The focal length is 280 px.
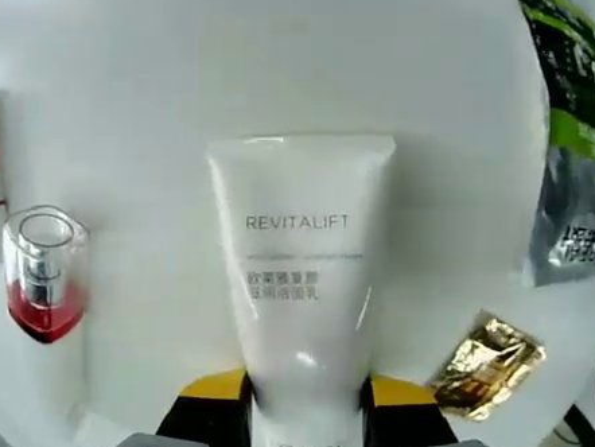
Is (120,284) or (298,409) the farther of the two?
(120,284)

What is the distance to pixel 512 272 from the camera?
0.10 meters

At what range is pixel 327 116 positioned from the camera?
0.298ft

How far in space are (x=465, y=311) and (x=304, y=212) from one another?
8.4 centimetres

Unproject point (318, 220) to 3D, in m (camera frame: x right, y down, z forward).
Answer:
(0.006, -0.001, 0.081)

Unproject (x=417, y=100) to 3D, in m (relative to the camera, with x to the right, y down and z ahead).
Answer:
(0.042, -0.044, 0.087)

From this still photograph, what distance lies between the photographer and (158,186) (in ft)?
0.33

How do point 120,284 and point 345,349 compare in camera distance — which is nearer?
point 345,349

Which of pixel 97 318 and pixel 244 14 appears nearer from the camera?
pixel 244 14

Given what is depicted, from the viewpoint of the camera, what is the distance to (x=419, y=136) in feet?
0.30

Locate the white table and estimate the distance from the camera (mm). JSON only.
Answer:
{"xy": [168, 28], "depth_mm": 85}

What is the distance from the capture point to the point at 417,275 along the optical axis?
0.10 metres

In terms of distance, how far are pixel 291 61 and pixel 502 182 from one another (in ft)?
0.30

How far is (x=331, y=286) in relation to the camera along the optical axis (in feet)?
0.27

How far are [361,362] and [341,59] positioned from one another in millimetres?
106

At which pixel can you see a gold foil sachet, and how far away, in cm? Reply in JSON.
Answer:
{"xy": [489, 365], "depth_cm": 10.8}

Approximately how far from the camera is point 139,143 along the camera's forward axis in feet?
0.31

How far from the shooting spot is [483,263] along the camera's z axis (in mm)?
99

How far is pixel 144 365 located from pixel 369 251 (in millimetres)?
127
